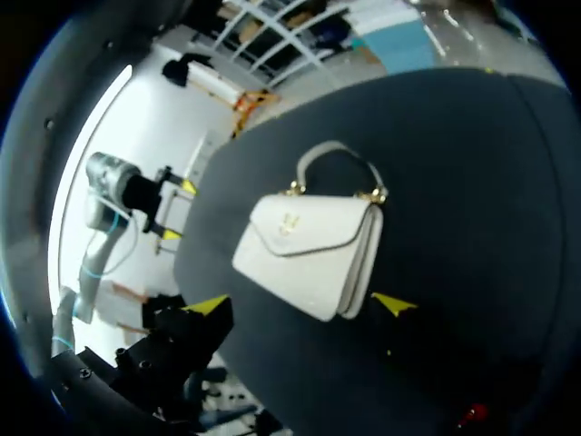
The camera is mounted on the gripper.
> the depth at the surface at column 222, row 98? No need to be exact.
2.43 m.
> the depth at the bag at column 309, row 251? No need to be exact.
0.21 m.
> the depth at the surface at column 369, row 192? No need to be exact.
0.25 m.
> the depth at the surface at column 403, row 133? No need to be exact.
0.23 m.
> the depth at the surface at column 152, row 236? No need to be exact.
2.01 m.
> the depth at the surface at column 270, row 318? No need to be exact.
0.29 m.
